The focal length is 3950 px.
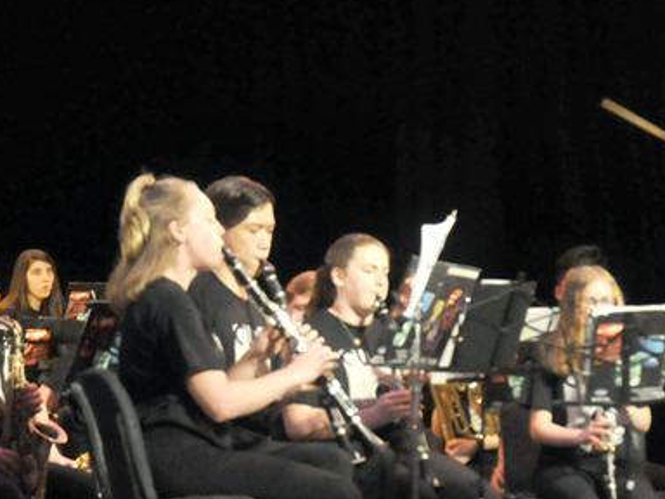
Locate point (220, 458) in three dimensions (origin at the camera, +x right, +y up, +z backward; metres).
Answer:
(-0.27, -0.50, -9.55)

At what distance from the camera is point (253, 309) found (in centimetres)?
1060

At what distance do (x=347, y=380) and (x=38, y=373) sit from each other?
6.35ft

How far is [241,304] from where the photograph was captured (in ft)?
34.5

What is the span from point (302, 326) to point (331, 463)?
1.82 ft

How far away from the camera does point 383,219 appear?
20.5m

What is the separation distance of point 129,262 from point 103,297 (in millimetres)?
4133

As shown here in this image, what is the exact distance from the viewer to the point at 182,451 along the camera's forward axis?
31.3 feet

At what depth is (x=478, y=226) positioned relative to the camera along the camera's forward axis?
19.7 meters

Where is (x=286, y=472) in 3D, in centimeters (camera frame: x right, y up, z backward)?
(-11, -54, -952)

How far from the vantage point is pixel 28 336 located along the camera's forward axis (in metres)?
13.2

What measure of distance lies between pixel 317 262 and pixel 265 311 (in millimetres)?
10761

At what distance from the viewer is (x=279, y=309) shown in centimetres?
973

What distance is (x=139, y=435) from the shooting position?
31.1 feet

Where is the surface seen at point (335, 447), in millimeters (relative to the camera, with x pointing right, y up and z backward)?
(7, -536, -10677)

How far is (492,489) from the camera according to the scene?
11.9 metres

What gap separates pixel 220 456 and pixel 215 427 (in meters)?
0.15
